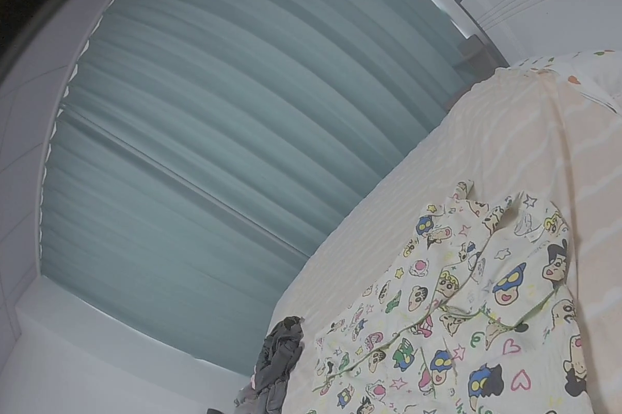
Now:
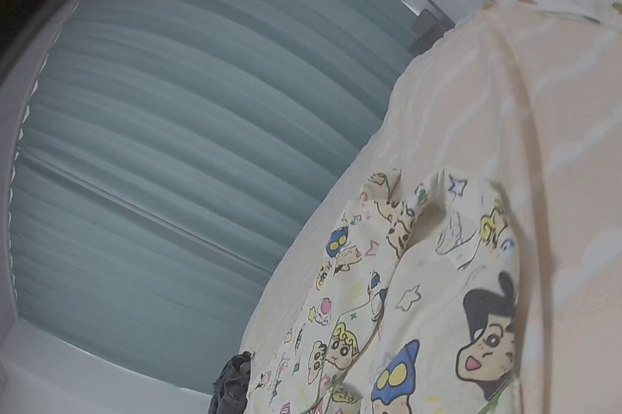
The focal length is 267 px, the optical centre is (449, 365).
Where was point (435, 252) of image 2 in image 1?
[514, 234]
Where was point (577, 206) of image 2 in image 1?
[590, 217]
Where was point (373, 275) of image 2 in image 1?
[469, 245]
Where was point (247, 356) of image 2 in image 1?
[297, 319]
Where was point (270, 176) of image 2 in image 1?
[315, 165]
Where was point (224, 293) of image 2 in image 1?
[256, 270]
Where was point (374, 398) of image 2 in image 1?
[495, 292]
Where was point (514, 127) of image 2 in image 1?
[562, 173]
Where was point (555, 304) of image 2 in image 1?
[579, 256]
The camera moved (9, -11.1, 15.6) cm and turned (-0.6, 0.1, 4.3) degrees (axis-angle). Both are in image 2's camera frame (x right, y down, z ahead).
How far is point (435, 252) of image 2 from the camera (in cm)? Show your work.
Same point in image 1: (514, 234)
Lens distortion: too large to triangulate
Depth ≈ 19.0 cm
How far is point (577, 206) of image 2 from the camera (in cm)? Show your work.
Same point in image 1: (590, 217)
Lens distortion: too large to triangulate
Depth ≈ 12.5 cm
